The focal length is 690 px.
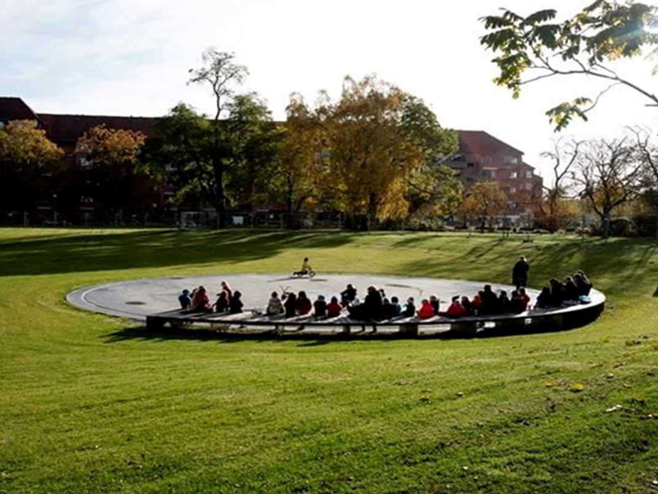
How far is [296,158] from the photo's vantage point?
2654 inches

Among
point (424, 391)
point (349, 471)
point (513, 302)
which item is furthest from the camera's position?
point (513, 302)

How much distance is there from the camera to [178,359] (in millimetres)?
15426

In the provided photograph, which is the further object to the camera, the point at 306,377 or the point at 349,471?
the point at 306,377

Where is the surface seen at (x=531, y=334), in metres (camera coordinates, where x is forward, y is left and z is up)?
(19.71, -5.69, -2.47)

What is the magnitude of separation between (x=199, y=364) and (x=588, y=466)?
30.2ft

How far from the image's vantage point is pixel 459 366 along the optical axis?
11.6 m

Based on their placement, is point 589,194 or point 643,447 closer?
point 643,447

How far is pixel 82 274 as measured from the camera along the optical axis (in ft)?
111

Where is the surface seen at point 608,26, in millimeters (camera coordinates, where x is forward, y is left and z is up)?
(7390, -2930, 2317)

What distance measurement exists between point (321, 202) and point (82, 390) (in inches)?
2498

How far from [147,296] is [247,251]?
71.0ft

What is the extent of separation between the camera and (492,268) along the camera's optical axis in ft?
131

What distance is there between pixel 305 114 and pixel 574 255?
108 feet

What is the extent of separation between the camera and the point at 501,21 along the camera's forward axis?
24.2 feet

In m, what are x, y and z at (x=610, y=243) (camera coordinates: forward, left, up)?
(47.32, -18.88, 0.27)

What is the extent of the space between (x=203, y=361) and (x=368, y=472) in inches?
341

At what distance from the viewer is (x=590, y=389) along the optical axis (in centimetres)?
889

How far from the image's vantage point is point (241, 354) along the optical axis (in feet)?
53.6

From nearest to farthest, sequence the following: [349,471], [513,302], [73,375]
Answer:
[349,471] < [73,375] < [513,302]

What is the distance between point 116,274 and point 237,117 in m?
38.1

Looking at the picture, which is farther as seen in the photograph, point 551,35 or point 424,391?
point 424,391

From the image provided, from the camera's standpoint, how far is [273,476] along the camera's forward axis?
6804 millimetres
